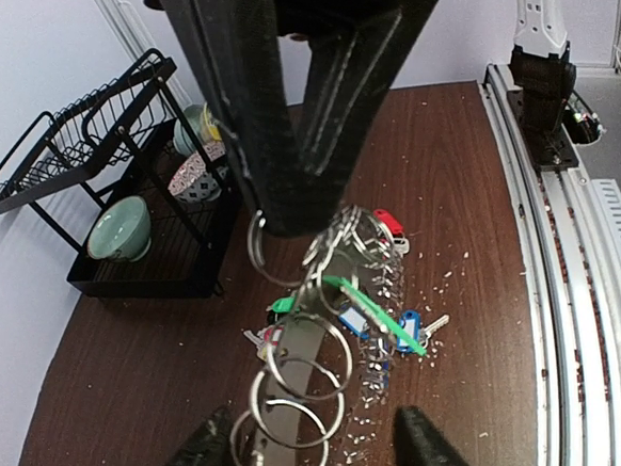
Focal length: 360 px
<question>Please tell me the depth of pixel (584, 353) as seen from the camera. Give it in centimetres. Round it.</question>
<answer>roughly 27 cm</answer>
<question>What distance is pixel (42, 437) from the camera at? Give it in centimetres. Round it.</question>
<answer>roughly 39 cm</answer>
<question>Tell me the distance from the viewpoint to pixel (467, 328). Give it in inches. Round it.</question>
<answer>roughly 13 in</answer>
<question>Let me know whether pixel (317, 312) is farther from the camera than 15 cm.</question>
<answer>nope</answer>
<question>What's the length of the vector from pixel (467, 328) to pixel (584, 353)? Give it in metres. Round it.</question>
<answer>roughly 0.13 m</answer>
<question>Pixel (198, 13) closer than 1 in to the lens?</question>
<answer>nope</answer>
